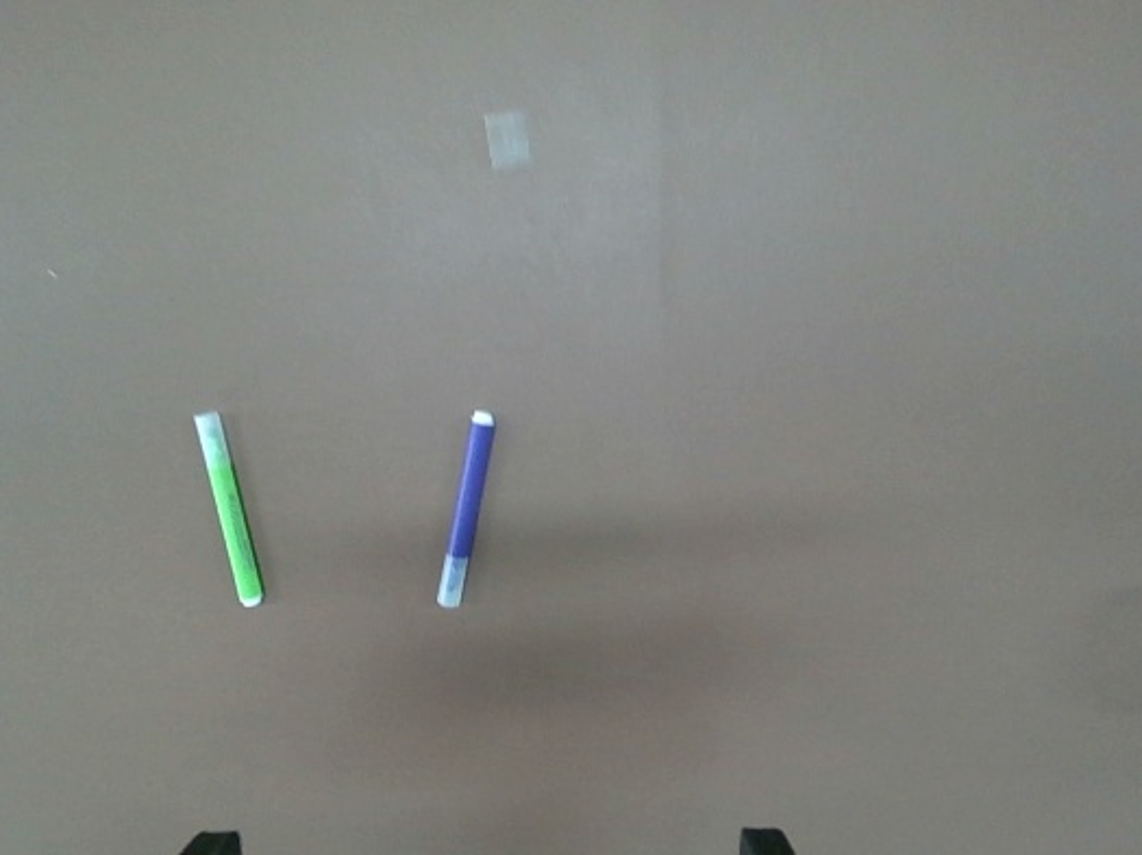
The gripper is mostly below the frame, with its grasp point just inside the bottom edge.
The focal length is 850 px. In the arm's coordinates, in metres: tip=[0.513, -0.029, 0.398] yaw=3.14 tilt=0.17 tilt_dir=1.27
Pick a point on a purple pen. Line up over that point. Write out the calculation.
Purple pen: pixel (483, 425)
Where the gripper would land: (560, 475)
Offset right in the picture ≈ -0.047 m
Offset up in the picture ≈ 0.034 m
Picture right, in the arm's axes = (cos(yaw), sin(yaw)) = (cos(3.14), sin(3.14)) = (-1.000, 0.002)
Picture up, in the arm's axes = (-sin(yaw), cos(yaw)) = (-0.002, -1.000)
Move = offset right × picture right + offset up × picture up = -0.047 × (-1.000, 0.002) + 0.034 × (-0.002, -1.000) = (0.047, -0.034) m
New position = tip + move = (0.513, -0.029) + (0.047, -0.034) = (0.560, -0.063) m
Distance to move = √(0.047² + (-0.034)²) = 0.058 m
Lined up already (within 0.02 m)? 0.058 ≥ 0.02, so no
